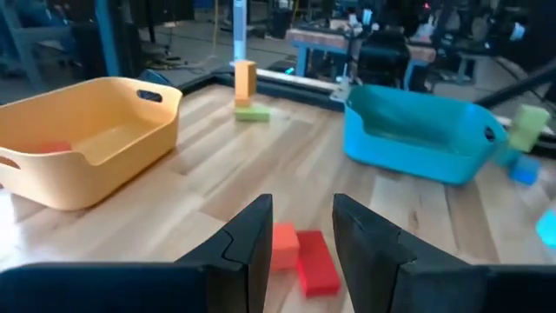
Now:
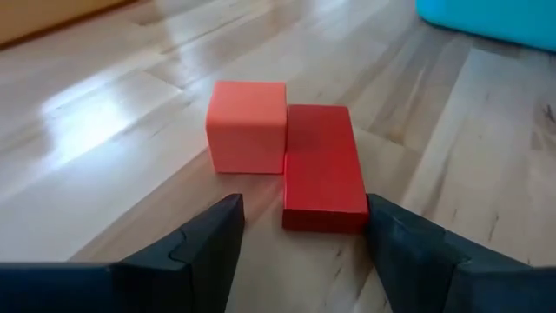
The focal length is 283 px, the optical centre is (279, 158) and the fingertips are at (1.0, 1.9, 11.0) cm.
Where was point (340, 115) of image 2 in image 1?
[318, 235]
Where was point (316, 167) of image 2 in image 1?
[311, 265]
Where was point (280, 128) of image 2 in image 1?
[296, 249]
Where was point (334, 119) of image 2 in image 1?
[316, 238]
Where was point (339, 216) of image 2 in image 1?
[326, 288]
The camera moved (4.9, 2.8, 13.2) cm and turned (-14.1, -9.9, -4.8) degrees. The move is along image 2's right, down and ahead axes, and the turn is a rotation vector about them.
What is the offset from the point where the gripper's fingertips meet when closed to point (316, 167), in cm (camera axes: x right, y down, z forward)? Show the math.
In image 1: (311, 265)
Lens distortion: small
Without the rotation = (311, 265) rotated by (14.1, 9.9, 4.8) degrees = (353, 197)
Parallax in x = 353 - 316 = 37 px
Pixels from centre = 353 - 279 = 74 px
Depth = (focal length · move right - pixels from centre · move ahead) / parallax = (283 · 4.9 - 74 · 13.2) / 37 = (1386.7 - 976.8) / 37 = 409.9 / 37 = 11.1 cm
Right of the camera = (x - centre x) · depth / focal length = (316 - 279) · 11.1 / 283 = 1.5 cm
Down from the camera = (y - centre y) · depth / focal length = (167 - 158) · 11.1 / 283 = 0.4 cm
From the fingertips = (right, down, depth) - fingertips = (1.5, 0.4, 11.1) - (1.0, 1.9, 11.0) = (0.5, -1.5, 0.1) cm
If I closed now, would that point be between the fingertips? maybe
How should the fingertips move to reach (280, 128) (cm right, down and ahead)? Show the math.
In image 1: (296, 249)
Lens distortion: small
Without the rotation = (296, 249) rotated by (14.1, 9.9, 4.8) degrees = (340, 181)
Parallax in x = 340 - 280 = 60 px
Pixels from centre = 340 - 279 = 61 px
Depth = (focal length · move right - pixels from centre · move ahead) / parallax = (283 · 4.9 - 61 · 13.2) / 60 = (1386.7 - 805.2) / 60 = 581.5 / 60 = 9.7 cm
Right of the camera = (x - centre x) · depth / focal length = (280 - 279) · 9.7 / 283 = 0.0 cm
Down from the camera = (y - centre y) · depth / focal length = (128 - 158) · 9.7 / 283 = -1.0 cm
From the fingertips = (right, down, depth) - fingertips = (0.0, -1.0, 9.7) - (1.0, 1.9, 11.0) = (-1.0, -2.9, -1.3) cm
If I closed now, would that point be between the fingertips? no
